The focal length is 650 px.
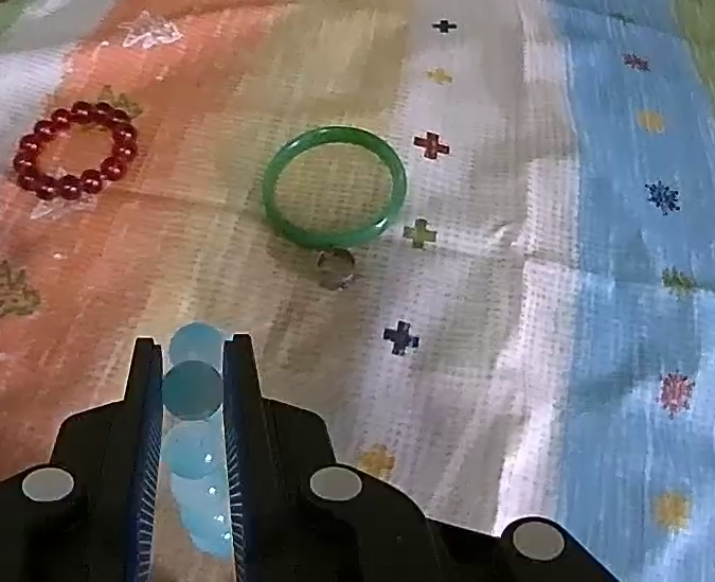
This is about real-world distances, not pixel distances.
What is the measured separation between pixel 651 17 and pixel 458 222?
11.01 inches

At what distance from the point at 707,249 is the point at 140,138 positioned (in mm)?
330

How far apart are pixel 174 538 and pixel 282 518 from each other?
18.3 cm

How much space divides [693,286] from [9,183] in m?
0.380

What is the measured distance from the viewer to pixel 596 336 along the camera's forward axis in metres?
0.302

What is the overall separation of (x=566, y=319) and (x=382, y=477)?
0.116 m

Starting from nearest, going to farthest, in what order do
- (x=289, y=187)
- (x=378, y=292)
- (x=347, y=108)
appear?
(x=378, y=292) → (x=289, y=187) → (x=347, y=108)

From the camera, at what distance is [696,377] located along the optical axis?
0.968 ft

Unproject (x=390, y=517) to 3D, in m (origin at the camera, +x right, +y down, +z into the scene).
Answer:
(0.005, 0.029, 0.080)

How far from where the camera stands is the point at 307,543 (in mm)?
79

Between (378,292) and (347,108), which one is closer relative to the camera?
(378,292)

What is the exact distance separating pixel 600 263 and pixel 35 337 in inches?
11.04

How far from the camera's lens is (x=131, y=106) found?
0.359 m

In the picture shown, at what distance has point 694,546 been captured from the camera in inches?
9.96

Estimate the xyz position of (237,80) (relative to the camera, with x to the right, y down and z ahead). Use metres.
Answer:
(-0.070, -0.127, 0.374)

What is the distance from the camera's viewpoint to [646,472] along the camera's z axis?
0.270 meters

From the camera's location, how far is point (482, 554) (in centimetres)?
8.2

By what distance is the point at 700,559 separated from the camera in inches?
9.83

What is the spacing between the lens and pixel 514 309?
0.304 meters

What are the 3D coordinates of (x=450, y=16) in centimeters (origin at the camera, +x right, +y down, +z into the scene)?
(7.0, -18.2, 41.6)

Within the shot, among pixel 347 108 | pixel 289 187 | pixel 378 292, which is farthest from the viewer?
pixel 347 108

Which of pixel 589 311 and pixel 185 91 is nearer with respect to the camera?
pixel 589 311

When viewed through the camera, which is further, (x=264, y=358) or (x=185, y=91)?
(x=185, y=91)
